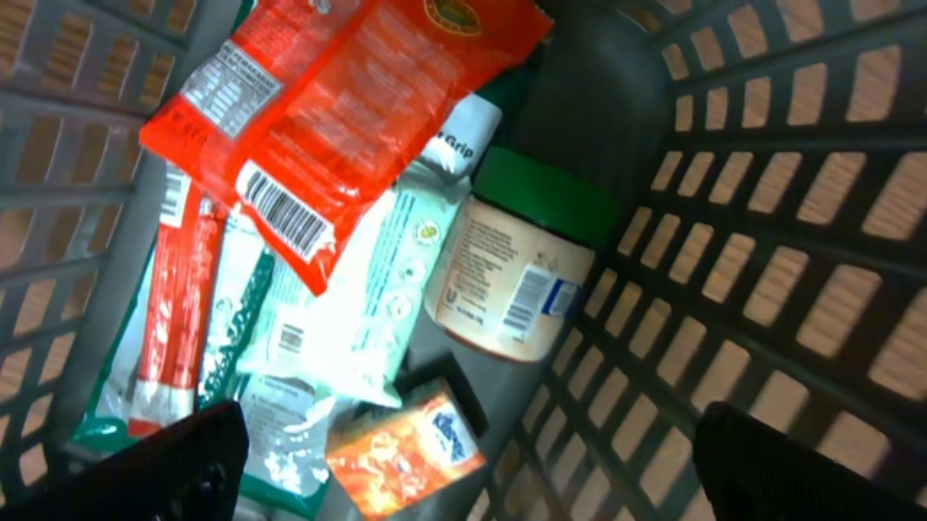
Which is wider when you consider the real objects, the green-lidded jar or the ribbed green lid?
green-lidded jar

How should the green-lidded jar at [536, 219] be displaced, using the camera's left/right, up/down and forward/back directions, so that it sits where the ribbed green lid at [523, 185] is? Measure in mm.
5 left, 14 up, 1 forward

